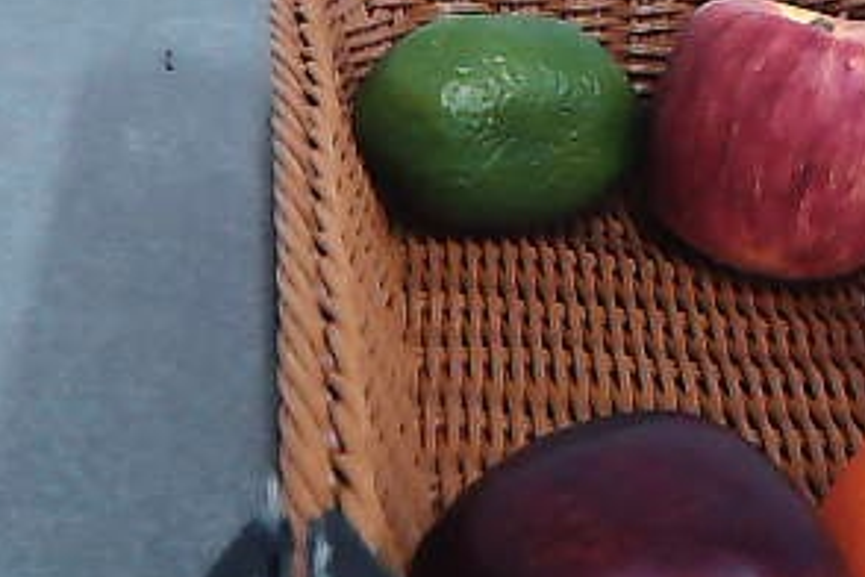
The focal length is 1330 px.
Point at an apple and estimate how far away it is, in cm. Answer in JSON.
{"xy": [795, 119], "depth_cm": 32.6}
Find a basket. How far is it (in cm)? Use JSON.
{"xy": [431, 351], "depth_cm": 32.1}
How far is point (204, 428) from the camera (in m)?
0.31
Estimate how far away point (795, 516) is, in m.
0.21
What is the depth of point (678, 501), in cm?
20.1
